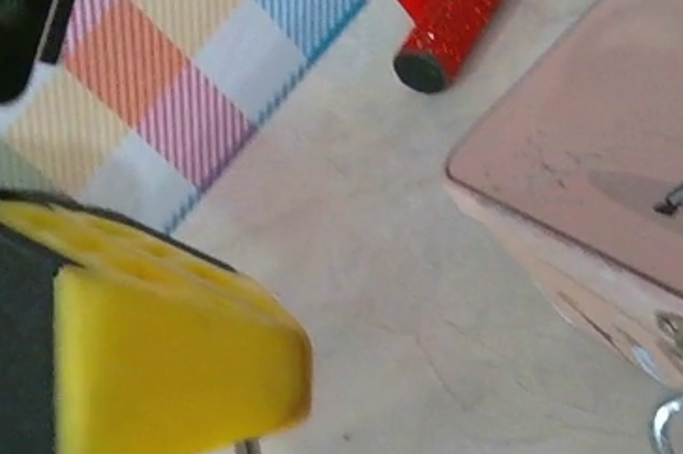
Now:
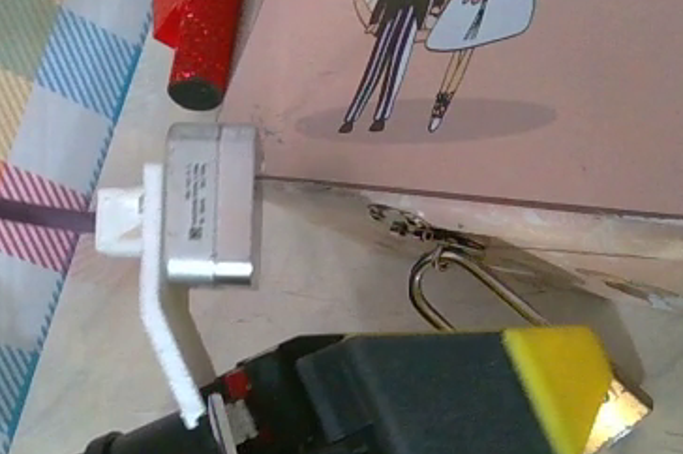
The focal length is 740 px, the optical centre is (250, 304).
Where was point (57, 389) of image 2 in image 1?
hidden
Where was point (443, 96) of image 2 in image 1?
out of view
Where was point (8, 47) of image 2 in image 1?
out of view
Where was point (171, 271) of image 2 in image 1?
moved
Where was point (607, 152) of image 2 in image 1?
out of view
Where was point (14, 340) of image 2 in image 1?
hidden
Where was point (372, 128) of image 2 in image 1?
out of view
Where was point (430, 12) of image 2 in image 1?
out of view
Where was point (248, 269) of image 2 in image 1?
moved
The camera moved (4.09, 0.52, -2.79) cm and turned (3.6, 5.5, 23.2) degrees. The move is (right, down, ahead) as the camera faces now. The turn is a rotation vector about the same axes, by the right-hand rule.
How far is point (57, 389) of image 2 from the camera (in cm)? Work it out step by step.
Same point in image 1: hidden, so can't triangulate
Depth: about 62.3 cm
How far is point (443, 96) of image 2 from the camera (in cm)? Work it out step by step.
Same point in image 1: out of view, so can't triangulate
Depth: about 18.4 cm
